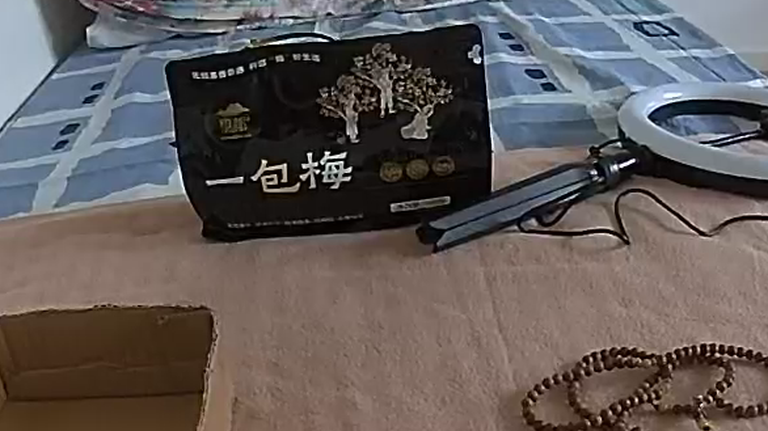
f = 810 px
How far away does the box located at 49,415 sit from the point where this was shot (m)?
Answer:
0.439 metres.
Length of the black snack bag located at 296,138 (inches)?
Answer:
9.2 inches.
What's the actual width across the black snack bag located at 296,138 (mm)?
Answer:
145 millimetres.
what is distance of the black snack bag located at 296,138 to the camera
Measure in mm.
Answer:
581 millimetres.
